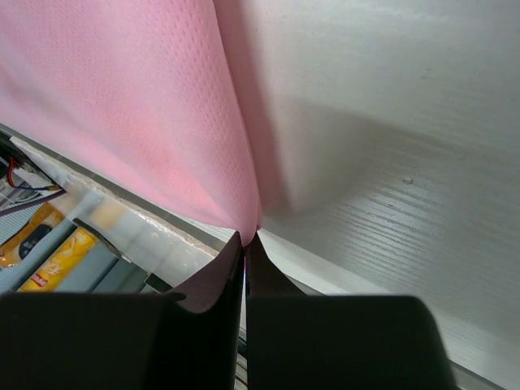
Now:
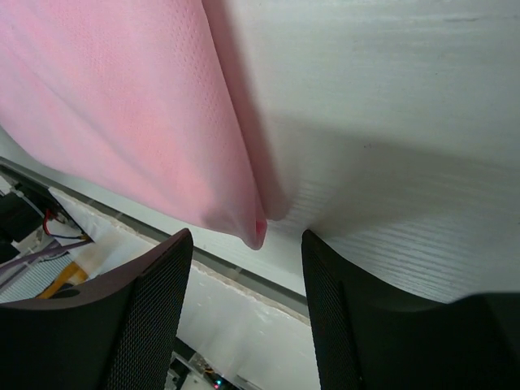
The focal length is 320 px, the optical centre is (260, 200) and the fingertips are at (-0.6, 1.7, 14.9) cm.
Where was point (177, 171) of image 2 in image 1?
[167, 168]
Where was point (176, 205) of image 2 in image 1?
[162, 196]
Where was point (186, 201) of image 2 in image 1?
[179, 199]
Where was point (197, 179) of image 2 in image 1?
[195, 186]
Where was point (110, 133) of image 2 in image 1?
[77, 112]
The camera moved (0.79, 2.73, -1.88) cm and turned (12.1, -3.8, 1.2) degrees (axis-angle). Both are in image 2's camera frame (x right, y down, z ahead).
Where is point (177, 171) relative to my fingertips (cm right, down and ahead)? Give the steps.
In image 1: (167, 168)
Lens distortion: small
Without the rotation = (167, 168) rotated by (-12.1, 3.8, -1.2) degrees = (190, 238)
Parallax in y = 238 − 171 = 67 px
Pixels from centre = 238 − 200 = 38 px
Depth = (focal length × move down − pixels from centre × move ahead) / parallax = (320 × 2.73 − 38 × (-1.88)) / 67 = (873.6 − (-71.44)) / 67 = 945.04 / 67 = 14.1 cm
Right of the camera = (x − centre x) × depth / focal length = (177 − 260) × 14.1 / 320 = -3.7 cm
Down from the camera = (y − centre y) × depth / focal length = (171 − 200) × 14.1 / 320 = -1.3 cm
From the fingertips = (right, down, depth) − fingertips = (-3.7, -1.3, 14.1) − (-0.6, 1.7, 14.9) = (-3.1, -3.0, -0.8) cm
Between the fingers? no
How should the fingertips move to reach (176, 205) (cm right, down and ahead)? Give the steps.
In image 1: (162, 196)
Lens distortion: small
Without the rotation = (162, 196) rotated by (-12.1, 3.8, -1.2) degrees = (184, 266)
Parallax in y = 266 − 205 = 61 px
Pixels from centre = 266 − 200 = 66 px
Depth = (focal length × move down − pixels from centre × move ahead) / parallax = (320 × 2.73 − 66 × (-1.88)) / 61 = (873.6 − (-124.08)) / 61 = 997.68 / 61 = 16.4 cm
Right of the camera = (x − centre x) × depth / focal length = (176 − 260) × 16.4 / 320 = -4.3 cm
Down from the camera = (y − centre y) × depth / focal length = (205 − 200) × 16.4 / 320 = 0.3 cm
From the fingertips = (right, down, depth) − fingertips = (-4.3, 0.3, 16.4) − (-0.6, 1.7, 14.9) = (-3.7, -1.4, 1.5) cm
Between the fingers? no
